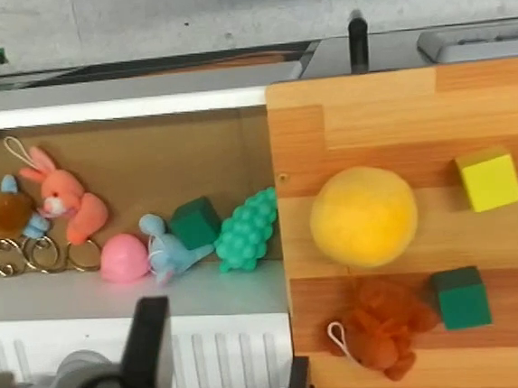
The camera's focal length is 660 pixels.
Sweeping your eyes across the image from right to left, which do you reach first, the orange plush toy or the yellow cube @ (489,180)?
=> the yellow cube
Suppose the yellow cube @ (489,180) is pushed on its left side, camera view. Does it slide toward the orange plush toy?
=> no
